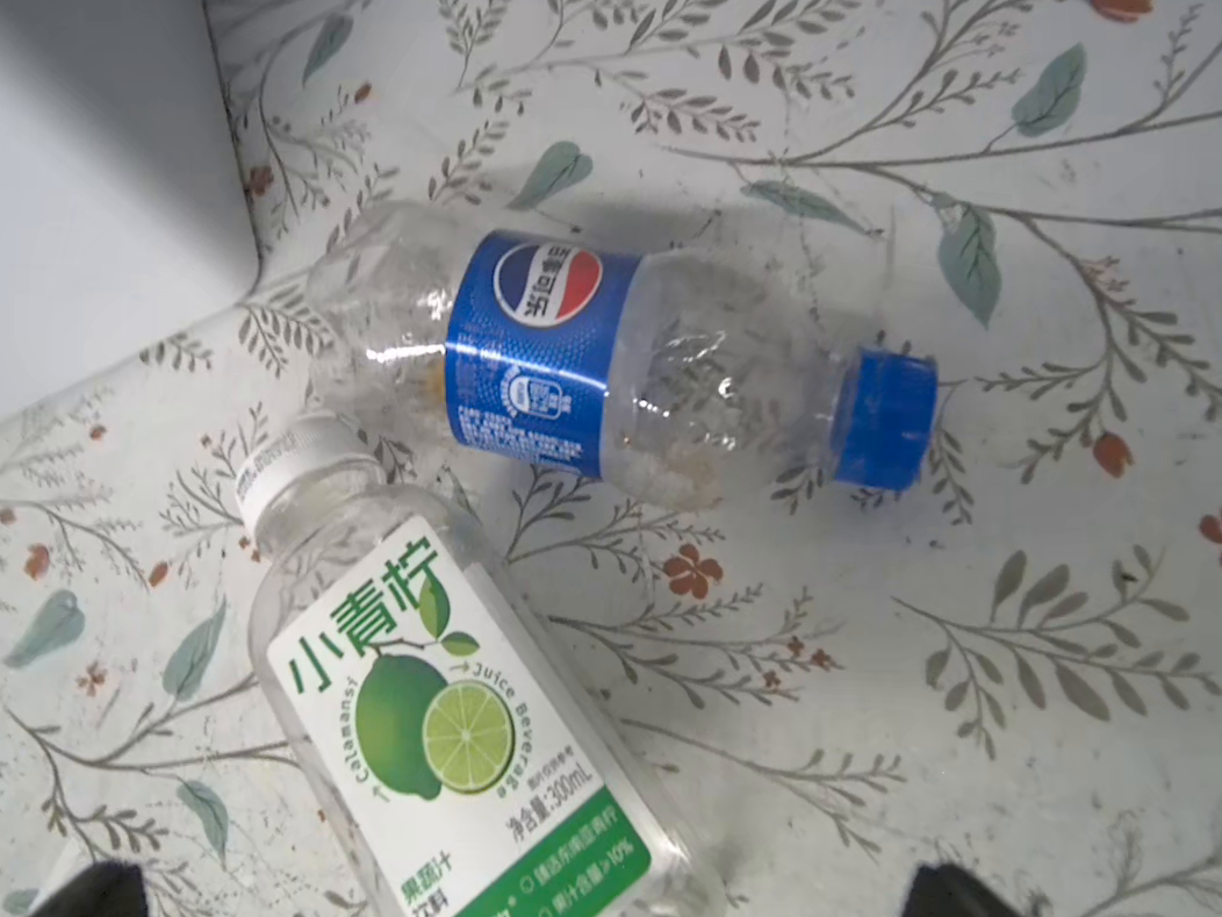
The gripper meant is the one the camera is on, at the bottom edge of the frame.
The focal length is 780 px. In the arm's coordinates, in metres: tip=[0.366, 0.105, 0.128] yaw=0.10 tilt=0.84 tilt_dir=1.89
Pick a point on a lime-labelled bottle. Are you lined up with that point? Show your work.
Lime-labelled bottle: at (539, 881)
Where the gripper would land if lowered straight down: (606, 844)
Offset right in the picture ≈ -0.015 m
Offset up in the picture ≈ -0.007 m
Picture right, in the arm's axes = (cos(yaw), sin(yaw)) = (cos(0.10), sin(0.10)) = (0.995, 0.100)
Picture up, in the arm's axes = (-sin(yaw), cos(yaw)) = (-0.100, 0.995)
Move = offset right · picture right + offset up · picture up = -0.015 · (0.995, 0.100) + (-0.007) · (-0.100, 0.995) = (-0.014, -0.008) m
Goal = tip + move = (0.366, 0.105) + (-0.014, -0.008) = (0.352, 0.097) m
Length of the move = √((-0.014)² + (-0.008)²) = 0.016 m
Lined up (within 0.02 m)? 0.016 < 0.02, so yes
